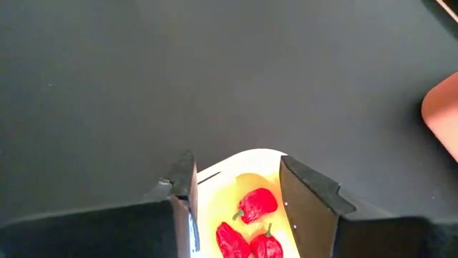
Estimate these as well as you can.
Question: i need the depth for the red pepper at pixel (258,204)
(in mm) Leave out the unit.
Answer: 206

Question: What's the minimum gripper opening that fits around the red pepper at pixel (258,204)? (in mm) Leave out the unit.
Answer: 23

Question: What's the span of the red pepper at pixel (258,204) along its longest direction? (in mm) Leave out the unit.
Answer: 39

